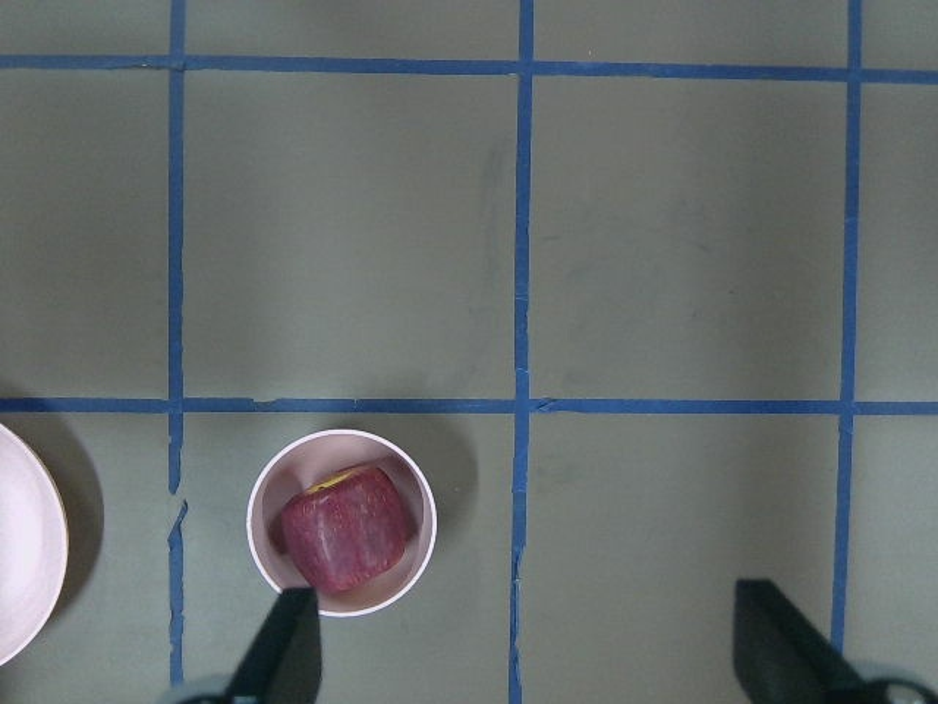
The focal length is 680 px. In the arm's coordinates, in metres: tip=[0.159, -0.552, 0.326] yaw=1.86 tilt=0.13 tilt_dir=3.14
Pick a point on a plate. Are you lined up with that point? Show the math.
Plate: at (34, 531)
Going straight down, the gripper lands at: (476, 446)
Error right in the image: about -0.310 m
Error up in the image: about -0.052 m
Image right, in the arm's axes = (cos(yaw), sin(yaw)) = (cos(1.86), sin(1.86)) = (-0.285, 0.958)
Image up, in the arm's axes = (-sin(yaw), cos(yaw)) = (-0.958, -0.285)
Move = error right * image right + error up * image up = -0.310 * (-0.285, 0.958) + (-0.052) * (-0.958, -0.285) = (0.138, -0.282) m
Target = tip + move = (0.159, -0.552) + (0.138, -0.282) = (0.297, -0.834) m
Distance to move = sqrt(0.138^2 + (-0.282)^2) = 0.314 m
Lined up (within 0.02 m)? 0.314 >= 0.02, so no
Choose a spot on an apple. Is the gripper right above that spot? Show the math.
Apple: at (346, 527)
Going straight down, the gripper lands at: (476, 446)
Error right in the image: about -0.086 m
Error up in the image: about -0.043 m
Image right, in the arm's axes = (cos(yaw), sin(yaw)) = (cos(1.86), sin(1.86)) = (-0.285, 0.958)
Image up, in the arm's axes = (-sin(yaw), cos(yaw)) = (-0.958, -0.285)
Move = error right * image right + error up * image up = -0.086 * (-0.285, 0.958) + (-0.043) * (-0.958, -0.285) = (0.066, -0.070) m
Target = tip + move = (0.159, -0.552) + (0.066, -0.070) = (0.225, -0.622) m
Distance to move = sqrt(0.066^2 + (-0.070)^2) = 0.096 m
Lined up (within 0.02 m)? 0.096 >= 0.02, so no
